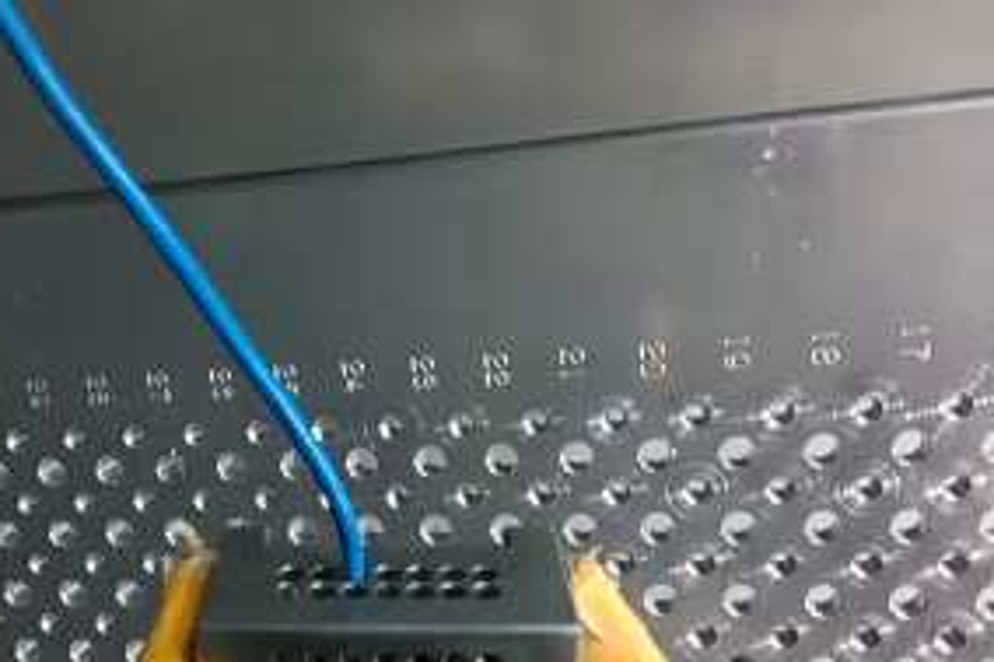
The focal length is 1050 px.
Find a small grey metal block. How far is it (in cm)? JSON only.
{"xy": [449, 632], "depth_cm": 10.7}
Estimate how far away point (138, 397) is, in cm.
31.1
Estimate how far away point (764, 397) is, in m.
0.264
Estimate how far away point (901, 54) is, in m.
0.237
